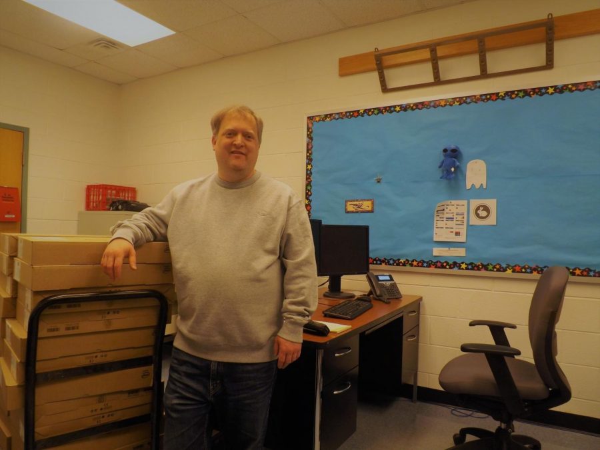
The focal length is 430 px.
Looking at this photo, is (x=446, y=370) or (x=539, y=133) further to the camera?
(x=539, y=133)

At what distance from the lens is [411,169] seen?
2949mm

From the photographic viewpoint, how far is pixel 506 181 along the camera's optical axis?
2664 millimetres

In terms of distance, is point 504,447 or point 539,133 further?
point 539,133

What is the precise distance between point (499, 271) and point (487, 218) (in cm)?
34

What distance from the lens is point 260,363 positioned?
1357 mm

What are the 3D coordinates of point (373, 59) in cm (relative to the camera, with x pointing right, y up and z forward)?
(53, 119, 306)

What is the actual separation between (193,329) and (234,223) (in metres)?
0.36

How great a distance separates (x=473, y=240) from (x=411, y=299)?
0.55 m

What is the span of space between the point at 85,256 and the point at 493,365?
1587 millimetres

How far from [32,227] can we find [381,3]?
11.5ft

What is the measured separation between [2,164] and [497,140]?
3.95 metres

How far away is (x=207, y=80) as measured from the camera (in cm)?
394

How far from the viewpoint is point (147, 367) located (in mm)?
1510

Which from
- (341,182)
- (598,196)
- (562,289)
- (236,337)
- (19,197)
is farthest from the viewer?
(19,197)

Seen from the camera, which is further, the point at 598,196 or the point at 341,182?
the point at 341,182

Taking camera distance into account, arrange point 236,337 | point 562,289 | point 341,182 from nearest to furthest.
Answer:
point 236,337 → point 562,289 → point 341,182

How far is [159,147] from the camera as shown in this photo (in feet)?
13.9

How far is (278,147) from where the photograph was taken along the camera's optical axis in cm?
350

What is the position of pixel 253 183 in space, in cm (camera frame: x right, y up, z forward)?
(-16, 14, 144)

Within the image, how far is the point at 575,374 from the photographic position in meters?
2.49

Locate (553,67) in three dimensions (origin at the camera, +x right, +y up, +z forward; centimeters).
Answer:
(151, 95, 254)

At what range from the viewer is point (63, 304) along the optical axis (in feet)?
4.35
